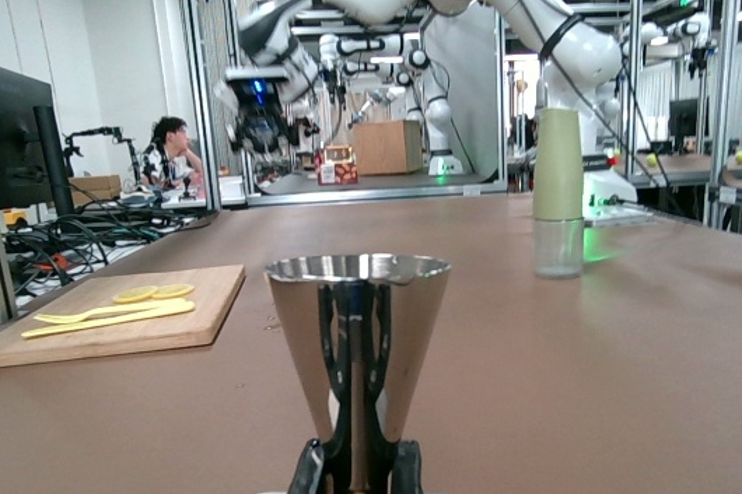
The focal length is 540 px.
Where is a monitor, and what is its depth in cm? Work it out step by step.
Location: (6, 97)
Edge pixels: (6, 71), (34, 204)
Span in the image = sqrt((34 - 6)^2 + (204 - 71)^2) = 136 px
True span ≈ 30.8 cm
Depth = focal length * true span / span in the image = 540 * 30.8 / 136 = 122.3 cm
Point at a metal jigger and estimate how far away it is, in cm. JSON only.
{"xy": [357, 314], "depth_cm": 11.9}
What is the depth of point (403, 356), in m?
0.126
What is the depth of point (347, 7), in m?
1.031
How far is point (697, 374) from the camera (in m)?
0.443
